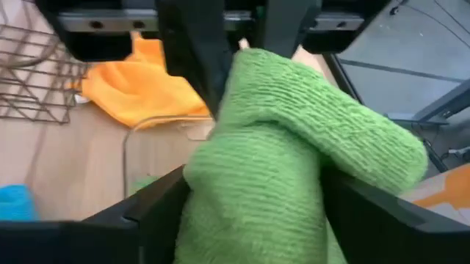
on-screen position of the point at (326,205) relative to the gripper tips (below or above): below
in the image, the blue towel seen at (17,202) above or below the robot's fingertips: below
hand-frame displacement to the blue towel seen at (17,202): 20.0 centimetres left, then 7.2 centimetres down, then 7.4 centimetres forward
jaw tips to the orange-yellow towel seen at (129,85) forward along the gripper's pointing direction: 23.0 centimetres
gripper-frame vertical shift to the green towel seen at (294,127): 2.9 centimetres up
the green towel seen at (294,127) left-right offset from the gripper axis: 0.9 centimetres right
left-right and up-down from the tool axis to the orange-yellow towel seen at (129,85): 15.7 centimetres left, then 0.3 centimetres up
